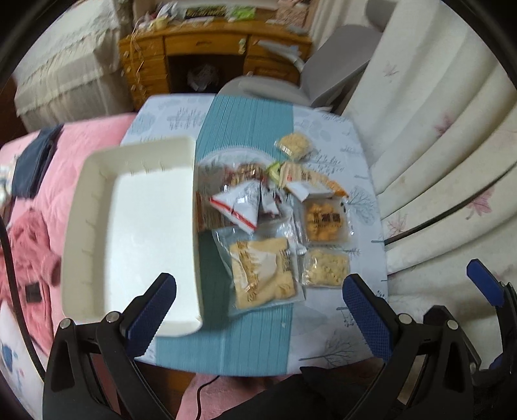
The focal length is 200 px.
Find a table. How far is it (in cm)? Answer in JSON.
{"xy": [323, 339], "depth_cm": 28.8}
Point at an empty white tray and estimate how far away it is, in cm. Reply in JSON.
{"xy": [129, 226], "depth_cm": 30.5}
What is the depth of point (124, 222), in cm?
30.4
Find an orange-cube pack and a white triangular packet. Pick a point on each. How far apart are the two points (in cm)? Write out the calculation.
Orange-cube pack: pixel (325, 220), depth ≈ 32.9 cm
White triangular packet: pixel (241, 204), depth ≈ 30.2 cm
Gap in the image plane ≈ 14.3 cm
Depth gap = 32.9 − 30.2 = 2.7 cm
Total distance = √(gap in the image plane² + depth gap²) = √(14.3² + 2.7²) = 14.6 cm
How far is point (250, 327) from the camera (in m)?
0.283
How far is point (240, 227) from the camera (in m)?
0.322
